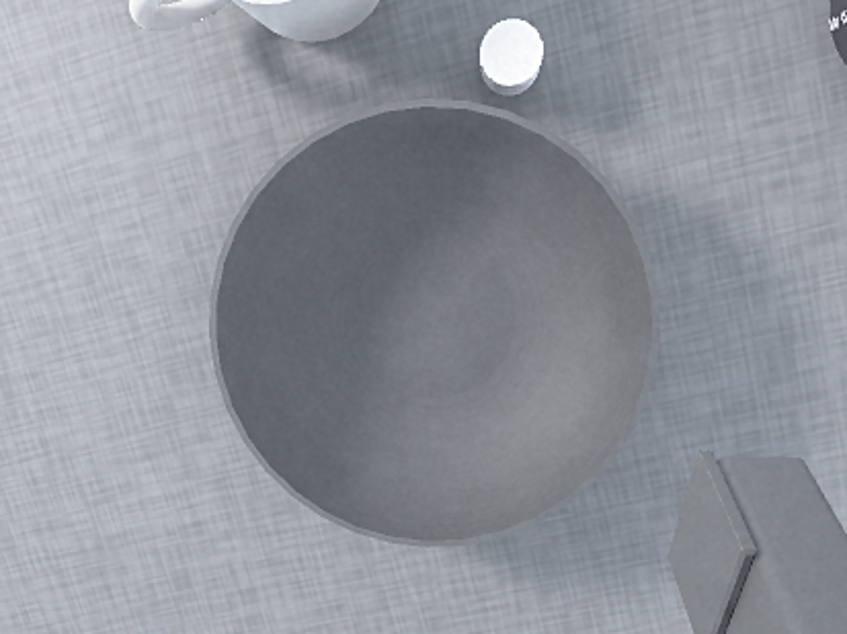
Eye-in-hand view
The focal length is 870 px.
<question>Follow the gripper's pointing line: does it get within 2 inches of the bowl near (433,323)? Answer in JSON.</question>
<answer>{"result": false}</answer>
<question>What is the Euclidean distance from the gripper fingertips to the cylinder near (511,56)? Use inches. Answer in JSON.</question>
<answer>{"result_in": 11.8}</answer>
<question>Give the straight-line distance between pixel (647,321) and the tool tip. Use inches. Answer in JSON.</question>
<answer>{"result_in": 11.2}</answer>
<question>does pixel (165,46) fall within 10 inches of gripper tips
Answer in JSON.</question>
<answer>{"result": false}</answer>
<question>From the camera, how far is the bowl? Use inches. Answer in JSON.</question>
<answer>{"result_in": 16.1}</answer>
